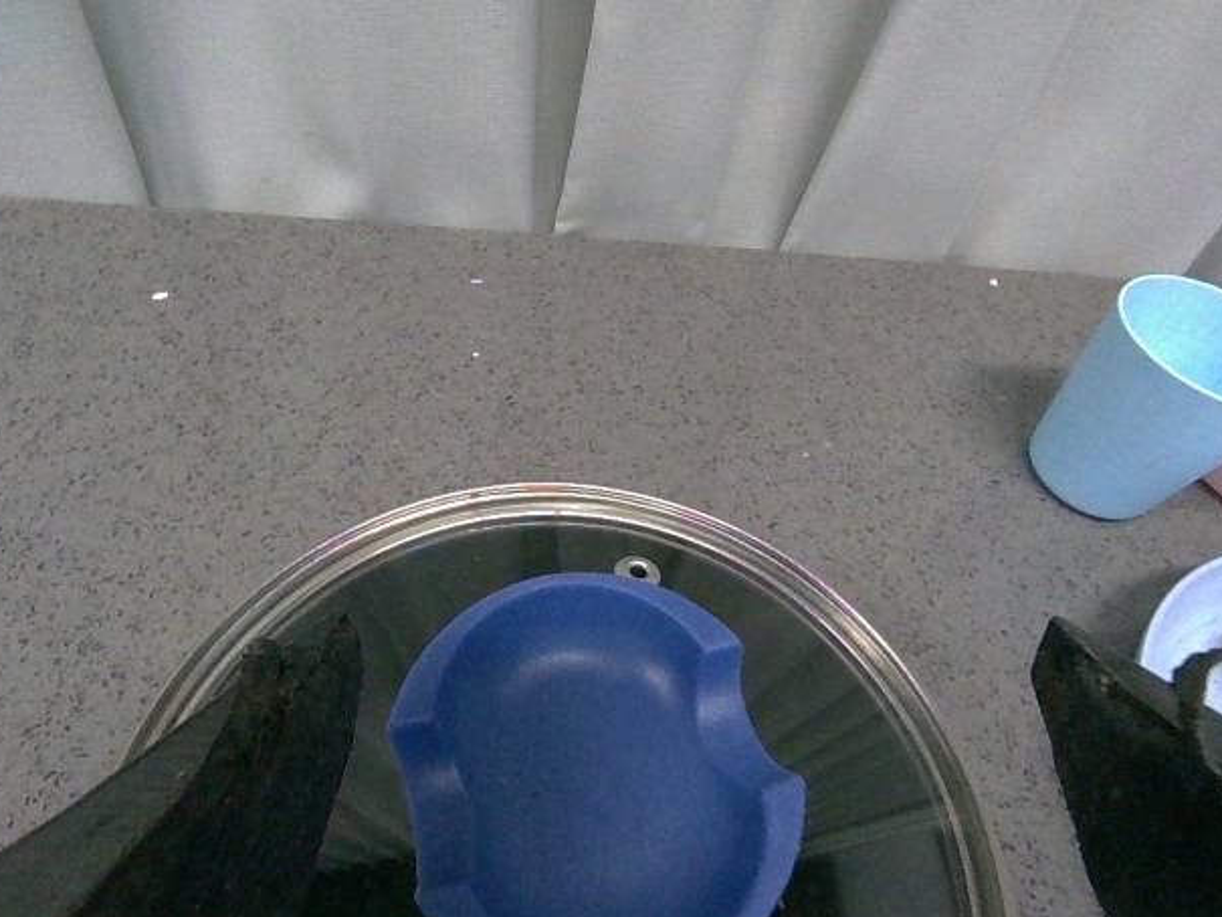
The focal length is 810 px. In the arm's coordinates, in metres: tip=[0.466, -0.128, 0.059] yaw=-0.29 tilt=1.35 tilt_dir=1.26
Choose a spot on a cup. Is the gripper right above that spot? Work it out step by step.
Cup: at (1156, 402)
Where the gripper would land: (664, 742)
Error right in the image ≈ 0.201 m
Error up in the image ≈ 0.181 m
Image right, in the arm's axes = (cos(yaw), sin(yaw)) = (cos(-0.29), sin(-0.29)) = (0.958, -0.286)
Image up, in the arm's axes = (-sin(yaw), cos(yaw)) = (0.286, 0.958)
Move = error right × image right + error up × image up = 0.201 × (0.958, -0.286) + 0.181 × (0.286, 0.958) = (0.244, 0.116) m
New position = tip + move = (0.466, -0.128) + (0.244, 0.116) = (0.710, -0.012) m
Distance to move = √(0.244² + 0.116²) = 0.270 m
Lined up (within 0.02 m)? 0.270 ≥ 0.02, so no
